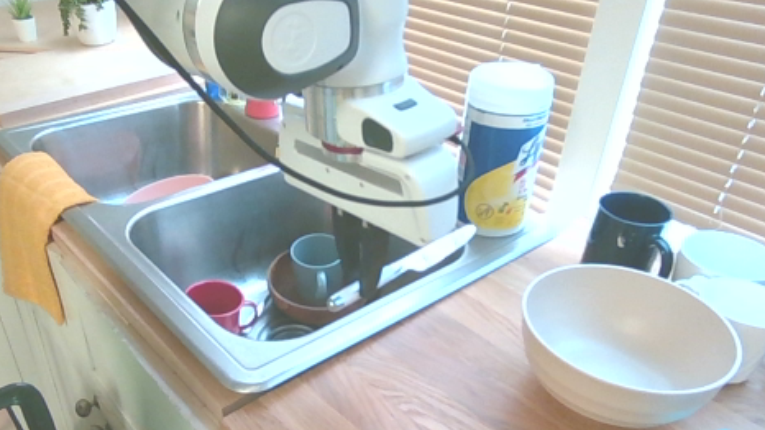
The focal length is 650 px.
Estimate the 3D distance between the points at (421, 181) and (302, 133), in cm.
15.6
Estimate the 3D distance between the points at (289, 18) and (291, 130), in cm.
20.1
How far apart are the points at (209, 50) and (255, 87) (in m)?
0.041
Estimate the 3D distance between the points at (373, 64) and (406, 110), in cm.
4.3
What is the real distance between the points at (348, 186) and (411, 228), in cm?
7.9
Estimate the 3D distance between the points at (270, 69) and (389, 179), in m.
0.153
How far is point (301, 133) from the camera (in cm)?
61.7
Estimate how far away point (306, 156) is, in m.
0.622
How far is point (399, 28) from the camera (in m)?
0.500
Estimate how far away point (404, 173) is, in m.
0.509
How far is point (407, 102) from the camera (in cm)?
51.1
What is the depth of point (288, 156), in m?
0.648
